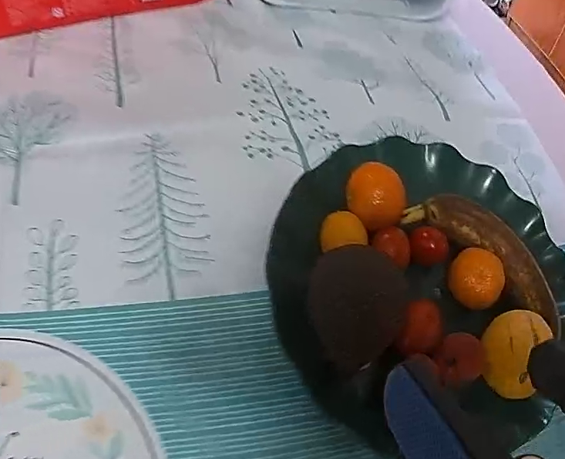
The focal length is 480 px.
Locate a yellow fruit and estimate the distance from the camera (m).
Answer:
(512, 351), 0.257 m

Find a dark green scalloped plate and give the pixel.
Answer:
(533, 201)

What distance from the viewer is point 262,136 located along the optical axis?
379 mm

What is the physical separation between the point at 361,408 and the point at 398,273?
0.079 meters

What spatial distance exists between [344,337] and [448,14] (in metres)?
0.487

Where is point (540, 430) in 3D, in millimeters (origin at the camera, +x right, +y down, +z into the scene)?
(174, 125, 255)

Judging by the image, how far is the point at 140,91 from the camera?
15.30 inches

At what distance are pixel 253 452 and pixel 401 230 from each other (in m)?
0.181

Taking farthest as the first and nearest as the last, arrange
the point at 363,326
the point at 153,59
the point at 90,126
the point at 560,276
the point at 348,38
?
the point at 348,38 → the point at 153,59 → the point at 90,126 → the point at 560,276 → the point at 363,326

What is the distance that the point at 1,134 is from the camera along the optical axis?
0.342 meters

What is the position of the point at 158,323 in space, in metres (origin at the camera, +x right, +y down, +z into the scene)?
(-0.076, 0.059, 0.283)

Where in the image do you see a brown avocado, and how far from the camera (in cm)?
(354, 305), 25.2 cm

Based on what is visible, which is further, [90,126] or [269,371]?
[90,126]

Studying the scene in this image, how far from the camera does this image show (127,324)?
0.278m

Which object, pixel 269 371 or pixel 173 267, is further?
pixel 173 267

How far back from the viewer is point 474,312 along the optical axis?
1.016 ft

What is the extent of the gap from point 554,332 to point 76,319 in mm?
321

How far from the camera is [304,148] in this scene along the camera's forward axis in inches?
14.88

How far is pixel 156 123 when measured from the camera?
37.2cm

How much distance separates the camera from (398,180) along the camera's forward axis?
316 millimetres
